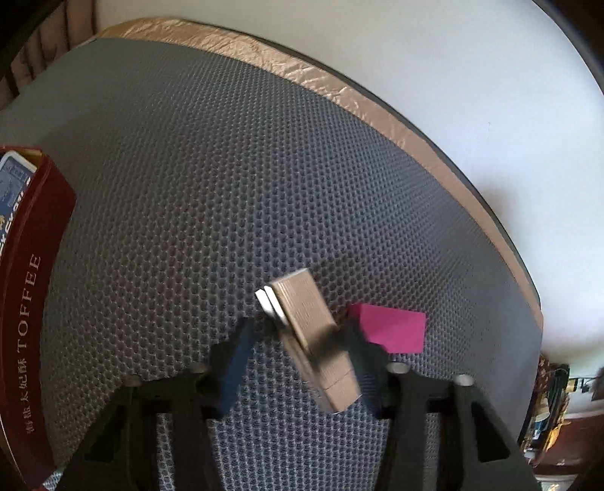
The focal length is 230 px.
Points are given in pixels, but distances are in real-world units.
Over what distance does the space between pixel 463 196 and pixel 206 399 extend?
0.322 meters

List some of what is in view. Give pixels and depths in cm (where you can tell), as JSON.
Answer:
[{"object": "grey honeycomb mat", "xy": [226, 170], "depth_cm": 14.4}, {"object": "dark red toffee box", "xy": [34, 272]}, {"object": "pink block", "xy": [392, 332], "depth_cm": 14.6}, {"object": "flat gold-beige block", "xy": [305, 321], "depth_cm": 11.5}]

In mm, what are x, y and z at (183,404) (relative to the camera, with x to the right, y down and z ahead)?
(-37, 46, 57)

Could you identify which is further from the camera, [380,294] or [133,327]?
[380,294]

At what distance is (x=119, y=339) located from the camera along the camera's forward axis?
94 mm

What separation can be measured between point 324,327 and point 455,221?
0.206 m

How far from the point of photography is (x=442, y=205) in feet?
0.703

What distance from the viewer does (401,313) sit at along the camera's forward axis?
153 mm

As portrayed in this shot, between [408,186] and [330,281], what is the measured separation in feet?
0.440

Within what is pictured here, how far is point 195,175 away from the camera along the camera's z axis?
135 millimetres

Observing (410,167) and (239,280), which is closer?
(239,280)

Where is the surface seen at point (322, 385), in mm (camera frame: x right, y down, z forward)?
(12, 67, 110)

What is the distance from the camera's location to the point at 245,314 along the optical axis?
0.125m

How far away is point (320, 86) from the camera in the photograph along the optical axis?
20.1 cm

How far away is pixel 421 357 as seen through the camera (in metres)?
0.158

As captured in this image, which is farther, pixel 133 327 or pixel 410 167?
pixel 410 167

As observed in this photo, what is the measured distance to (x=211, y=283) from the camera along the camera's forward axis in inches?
4.84

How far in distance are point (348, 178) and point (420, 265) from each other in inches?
3.77
